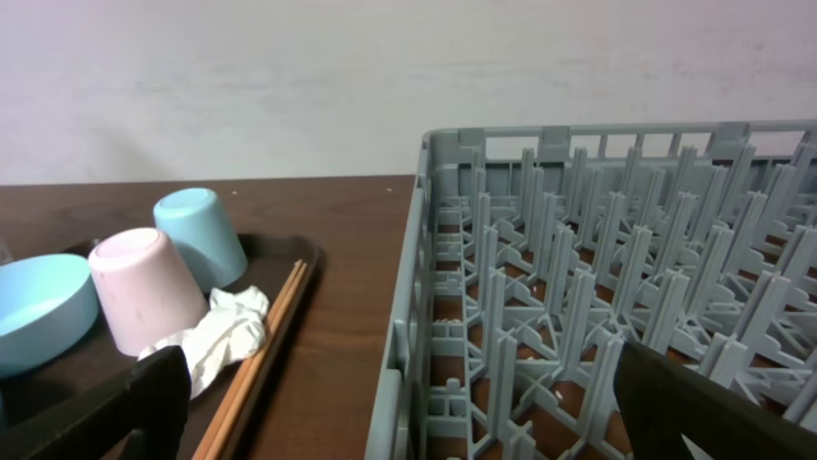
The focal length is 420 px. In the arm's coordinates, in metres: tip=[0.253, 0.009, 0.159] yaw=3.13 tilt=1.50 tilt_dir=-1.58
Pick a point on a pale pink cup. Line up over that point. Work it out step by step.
Pale pink cup: pixel (151, 299)
Going straight down, the gripper lands: below the picture
Error right in the picture ≈ -0.203 m
Error up in the picture ≈ 0.182 m
Picture right, in the arm's axes = (cos(yaw), sin(yaw)) = (cos(3.13), sin(3.13)) = (-1.000, 0.012)
Picture up, in the arm's axes = (-sin(yaw), cos(yaw)) = (-0.012, -1.000)
Move = error right * picture right + error up * picture up = -0.203 * (-1.000, 0.012) + 0.182 * (-0.012, -1.000) = (0.201, -0.184) m
Goal = tip + move = (0.253, 0.009) + (0.201, -0.184) = (0.454, -0.175) m
Length of the move = sqrt(0.201^2 + (-0.184)^2) = 0.273 m
Lined up before moving (within 0.02 m)? 0.273 >= 0.02, so no
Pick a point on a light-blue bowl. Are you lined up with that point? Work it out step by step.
Light-blue bowl: pixel (49, 276)
Going straight down, the gripper lands: below the picture
Error right in the picture ≈ -0.343 m
Error up in the picture ≈ 0.246 m
Picture right, in the arm's axes = (cos(yaw), sin(yaw)) = (cos(3.13), sin(3.13)) = (-1.000, 0.012)
Picture up, in the arm's axes = (-sin(yaw), cos(yaw)) = (-0.012, -1.000)
Move = error right * picture right + error up * picture up = -0.343 * (-1.000, 0.012) + 0.246 * (-0.012, -1.000) = (0.340, -0.250) m
Goal = tip + move = (0.253, 0.009) + (0.340, -0.250) = (0.593, -0.241) m
Length of the move = sqrt(0.340^2 + (-0.250)^2) = 0.422 m
Lined up (within 0.02 m)? 0.422 >= 0.02, so no
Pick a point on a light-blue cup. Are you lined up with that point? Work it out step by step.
Light-blue cup: pixel (192, 217)
Going straight down, the gripper lands: below the picture
Error right in the picture ≈ -0.196 m
Error up in the picture ≈ 0.258 m
Picture right, in the arm's axes = (cos(yaw), sin(yaw)) = (cos(3.13), sin(3.13)) = (-1.000, 0.012)
Picture up, in the arm's axes = (-sin(yaw), cos(yaw)) = (-0.012, -1.000)
Move = error right * picture right + error up * picture up = -0.196 * (-1.000, 0.012) + 0.258 * (-0.012, -1.000) = (0.193, -0.260) m
Goal = tip + move = (0.253, 0.009) + (0.193, -0.260) = (0.446, -0.251) m
Length of the move = sqrt(0.193^2 + (-0.260)^2) = 0.324 m
Lined up (within 0.02 m)? 0.324 >= 0.02, so no
